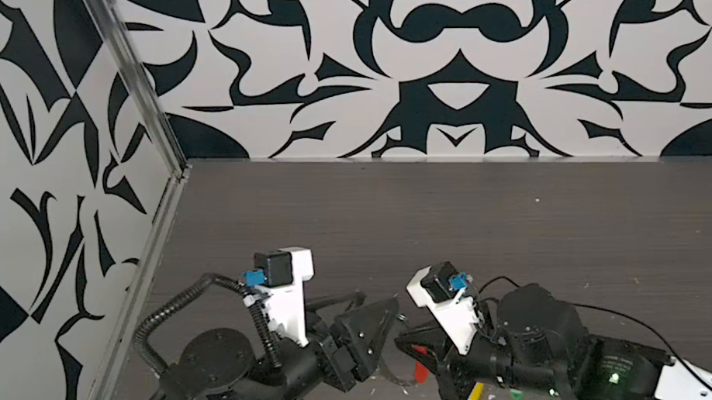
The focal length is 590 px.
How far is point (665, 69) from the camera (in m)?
1.118
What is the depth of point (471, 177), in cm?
122.2
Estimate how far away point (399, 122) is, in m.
1.207
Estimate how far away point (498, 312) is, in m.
0.535
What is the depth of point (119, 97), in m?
1.075
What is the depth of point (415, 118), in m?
1.190
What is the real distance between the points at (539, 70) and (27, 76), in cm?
83.1
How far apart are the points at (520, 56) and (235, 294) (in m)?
0.757
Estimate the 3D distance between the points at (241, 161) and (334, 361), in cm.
82.9
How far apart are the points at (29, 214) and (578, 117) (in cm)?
97.0
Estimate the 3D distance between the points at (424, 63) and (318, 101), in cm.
23.0
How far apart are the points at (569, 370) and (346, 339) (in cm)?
21.3
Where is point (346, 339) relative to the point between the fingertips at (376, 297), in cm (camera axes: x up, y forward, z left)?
-3.3, -6.3, 2.4
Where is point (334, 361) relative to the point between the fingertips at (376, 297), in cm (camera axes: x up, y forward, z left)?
-4.9, -8.9, 3.1
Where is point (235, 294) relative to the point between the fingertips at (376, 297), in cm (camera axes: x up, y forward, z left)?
1.6, -10.7, 11.7
